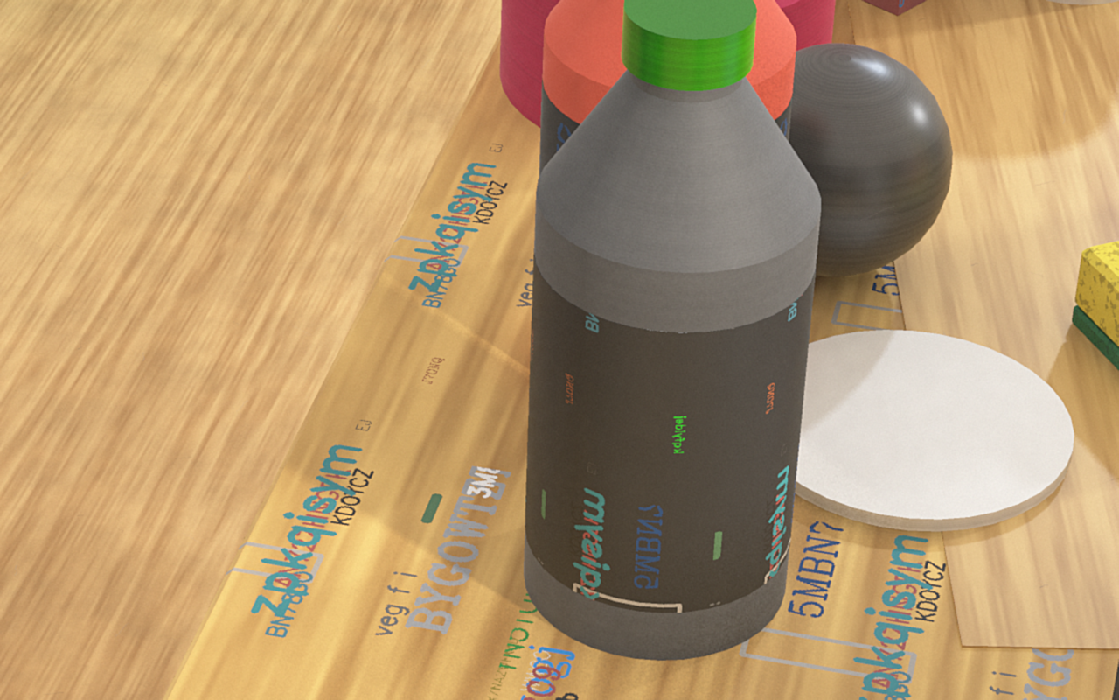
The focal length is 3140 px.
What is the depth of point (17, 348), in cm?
220.2
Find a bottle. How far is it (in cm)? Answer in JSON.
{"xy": [669, 347], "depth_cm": 71.7}
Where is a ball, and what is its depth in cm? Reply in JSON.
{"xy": [868, 154], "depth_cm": 87.0}
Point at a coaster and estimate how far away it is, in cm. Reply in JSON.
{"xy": [927, 432], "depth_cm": 84.4}
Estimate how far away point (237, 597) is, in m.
0.784
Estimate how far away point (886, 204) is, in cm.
87.5
